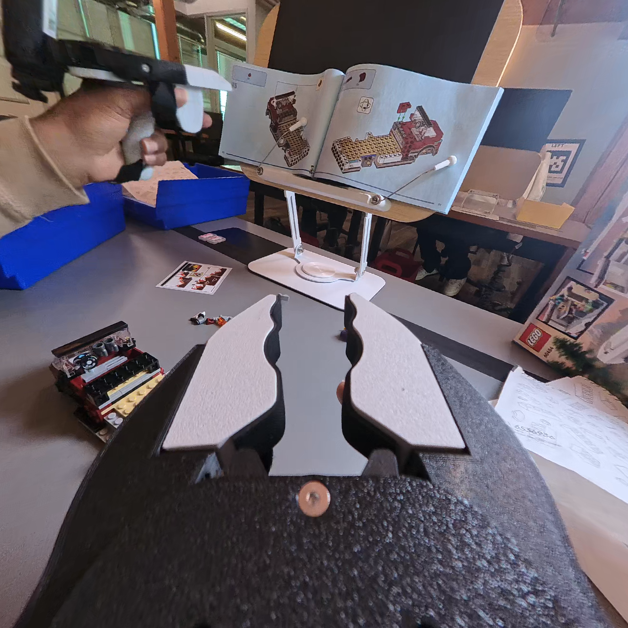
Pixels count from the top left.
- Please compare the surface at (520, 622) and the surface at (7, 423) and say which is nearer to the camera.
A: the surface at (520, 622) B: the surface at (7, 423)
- A
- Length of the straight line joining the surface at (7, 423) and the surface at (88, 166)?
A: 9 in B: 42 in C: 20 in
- A
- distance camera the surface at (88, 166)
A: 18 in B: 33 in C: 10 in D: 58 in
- C
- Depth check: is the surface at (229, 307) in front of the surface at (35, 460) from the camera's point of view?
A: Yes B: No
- B
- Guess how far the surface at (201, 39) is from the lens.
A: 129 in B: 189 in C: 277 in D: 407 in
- B
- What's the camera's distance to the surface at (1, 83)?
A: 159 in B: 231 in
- A
